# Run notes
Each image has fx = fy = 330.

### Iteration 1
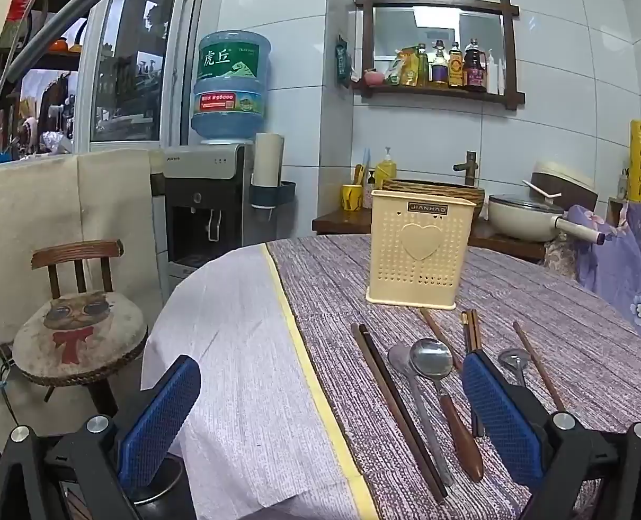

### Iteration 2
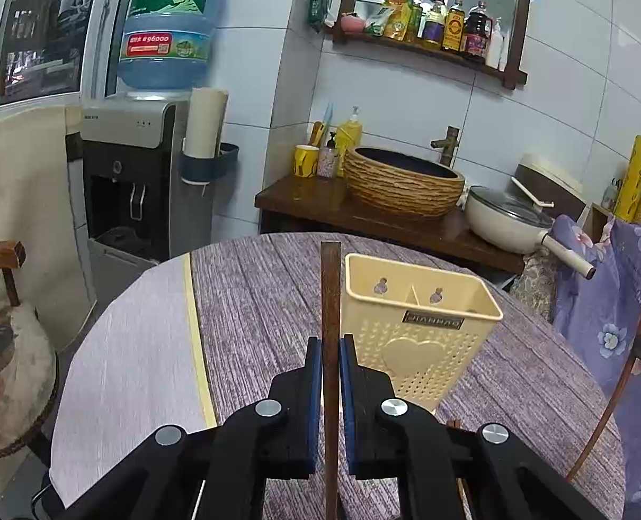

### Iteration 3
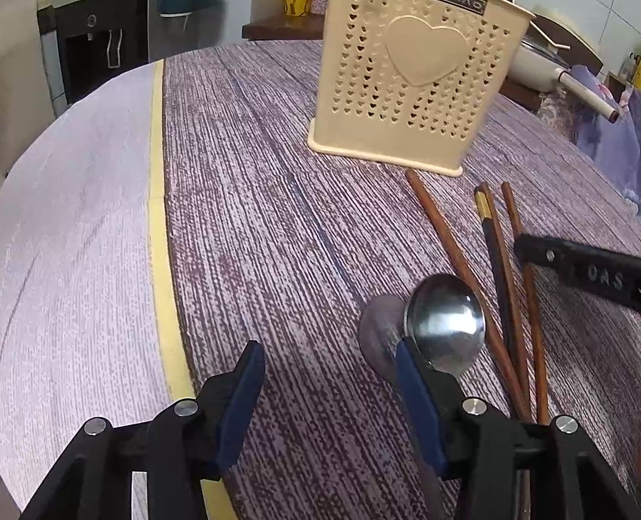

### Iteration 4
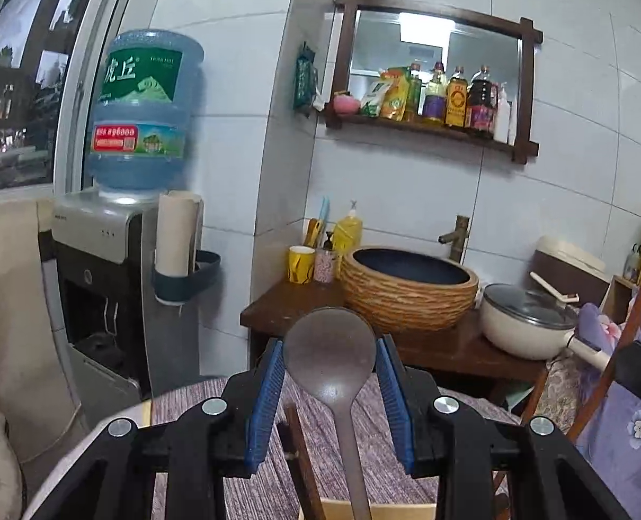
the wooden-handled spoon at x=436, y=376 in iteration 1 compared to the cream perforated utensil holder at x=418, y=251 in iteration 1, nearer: The wooden-handled spoon
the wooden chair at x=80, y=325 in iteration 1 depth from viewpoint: 510 mm
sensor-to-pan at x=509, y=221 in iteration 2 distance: 751 mm
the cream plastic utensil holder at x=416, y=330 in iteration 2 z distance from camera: 256 mm
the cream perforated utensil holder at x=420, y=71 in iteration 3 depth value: 183 mm
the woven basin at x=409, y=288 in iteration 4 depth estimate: 696 mm
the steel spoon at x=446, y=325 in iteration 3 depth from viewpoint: 132 mm
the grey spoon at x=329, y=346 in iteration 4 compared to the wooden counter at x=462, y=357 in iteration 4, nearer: The grey spoon
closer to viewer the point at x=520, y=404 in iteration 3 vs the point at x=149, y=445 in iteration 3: The point at x=149, y=445 in iteration 3
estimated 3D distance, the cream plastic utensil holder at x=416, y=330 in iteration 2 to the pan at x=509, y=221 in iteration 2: 667 mm
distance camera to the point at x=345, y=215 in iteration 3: 197 mm
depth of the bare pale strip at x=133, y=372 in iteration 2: 300 mm
